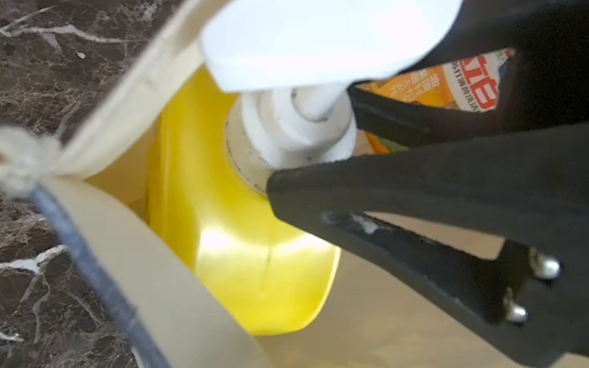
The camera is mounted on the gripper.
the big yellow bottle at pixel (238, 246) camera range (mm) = 137
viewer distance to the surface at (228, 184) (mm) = 133
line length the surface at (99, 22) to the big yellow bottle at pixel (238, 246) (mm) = 288
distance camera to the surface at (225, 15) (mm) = 77
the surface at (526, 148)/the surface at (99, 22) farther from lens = surface at (99, 22)
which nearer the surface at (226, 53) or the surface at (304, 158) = surface at (226, 53)
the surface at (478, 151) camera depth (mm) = 82
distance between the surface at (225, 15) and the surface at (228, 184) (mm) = 64
